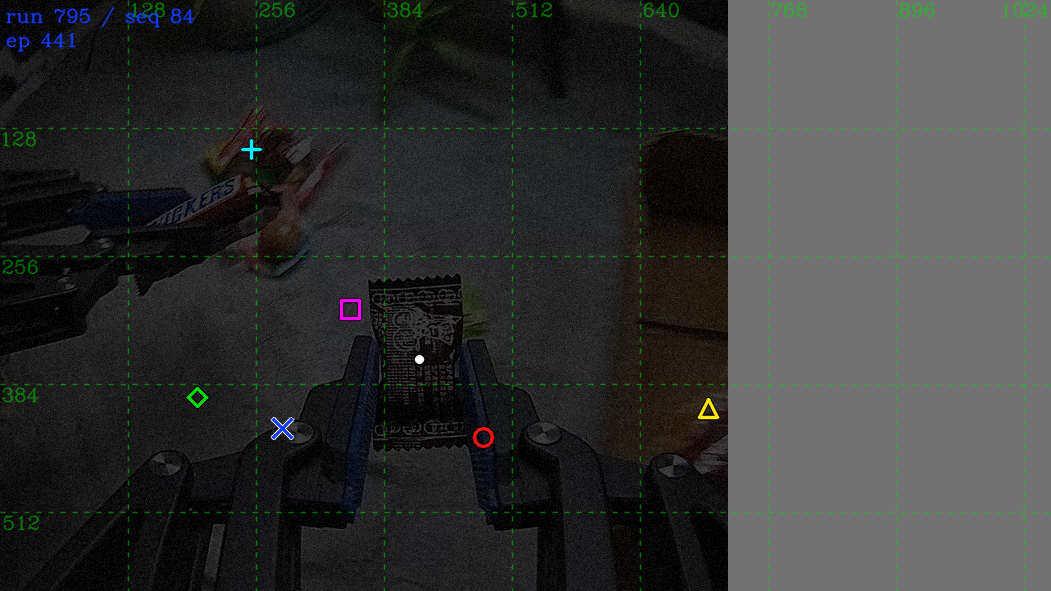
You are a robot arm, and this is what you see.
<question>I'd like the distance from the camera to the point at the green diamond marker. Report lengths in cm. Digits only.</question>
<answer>23.6</answer>
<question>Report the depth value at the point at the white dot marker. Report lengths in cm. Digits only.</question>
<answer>12.2</answer>
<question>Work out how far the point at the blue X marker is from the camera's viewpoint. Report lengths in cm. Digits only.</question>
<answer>8.4</answer>
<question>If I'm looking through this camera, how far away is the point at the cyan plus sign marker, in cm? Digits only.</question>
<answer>27.7</answer>
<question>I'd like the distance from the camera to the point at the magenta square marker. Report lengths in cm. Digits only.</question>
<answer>23.9</answer>
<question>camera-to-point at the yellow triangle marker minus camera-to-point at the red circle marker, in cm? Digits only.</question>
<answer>5.0</answer>
